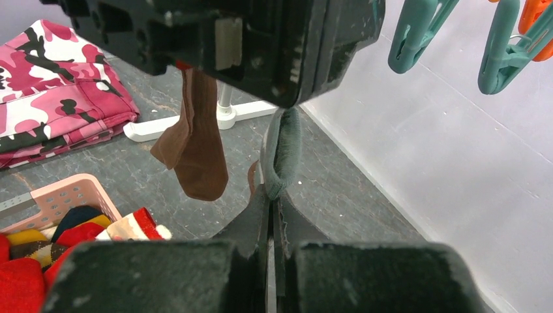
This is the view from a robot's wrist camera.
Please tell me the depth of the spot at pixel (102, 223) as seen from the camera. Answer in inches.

~13.9 in

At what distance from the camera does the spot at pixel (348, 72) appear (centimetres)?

~60.1 cm

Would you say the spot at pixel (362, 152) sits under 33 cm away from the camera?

nope

